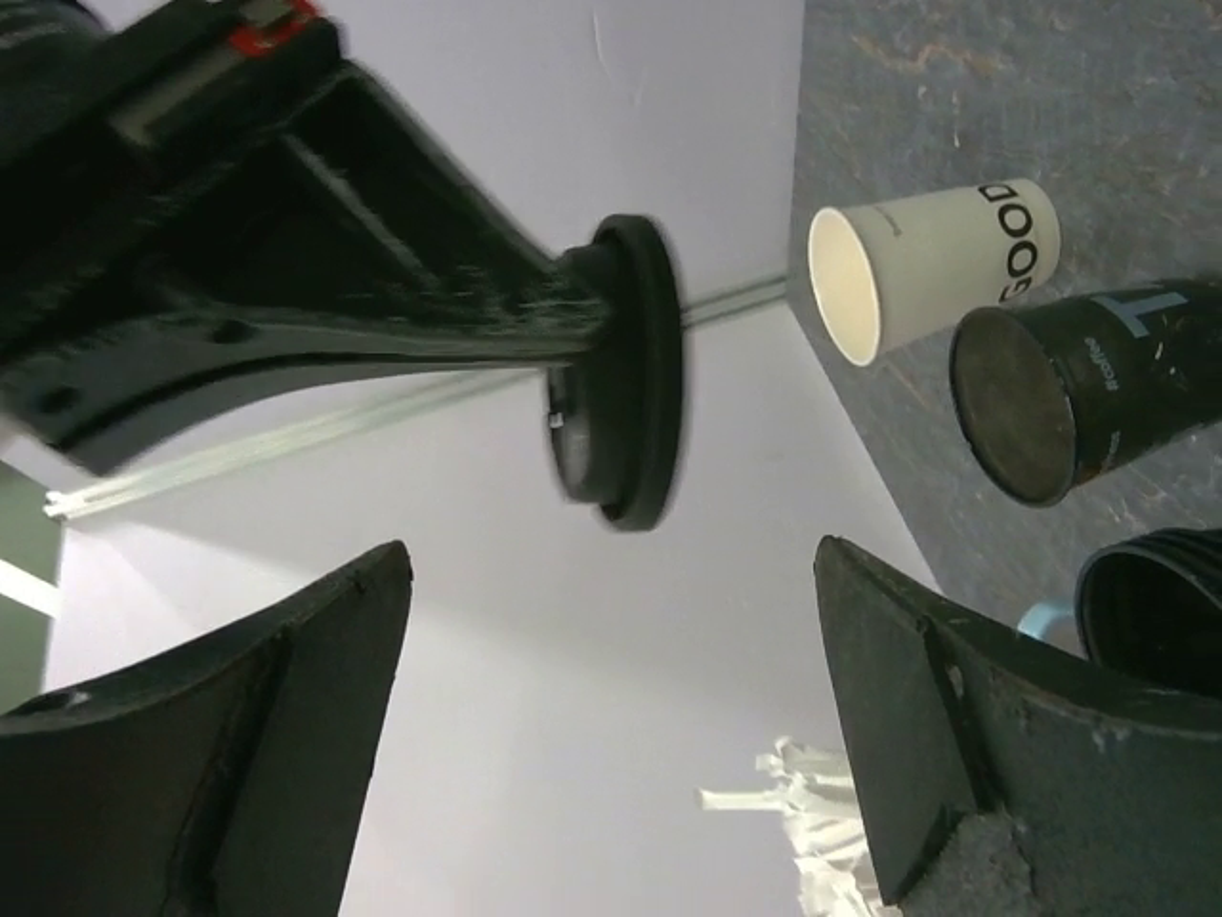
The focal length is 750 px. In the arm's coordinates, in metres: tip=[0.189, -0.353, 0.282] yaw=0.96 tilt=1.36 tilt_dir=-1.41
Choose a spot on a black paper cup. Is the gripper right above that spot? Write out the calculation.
Black paper cup: pixel (1079, 392)
Going straight down, the gripper lands: right of the picture
Gap right in the picture ≈ 0.016 m, ignoring height (the point only appears left of the landing spot because of the viewpoint)
Gap up in the picture ≈ -0.131 m
Picture right, in the arm's axes = (cos(yaw), sin(yaw)) = (cos(0.96), sin(0.96)) = (0.574, 0.819)
Picture up, in the arm's axes = (-sin(yaw), cos(yaw)) = (-0.819, 0.574)
Move = gap right × picture right + gap up × picture up = 0.016 × (0.574, 0.819) + (-0.131) × (-0.819, 0.574) = (0.116, -0.062) m
New position = tip + move = (0.189, -0.353) + (0.116, -0.062) = (0.305, -0.415) m
Distance to move = √(0.116² + (-0.062)²) = 0.132 m
Lined up (within 0.02 m)? 0.132 ≥ 0.02, so no
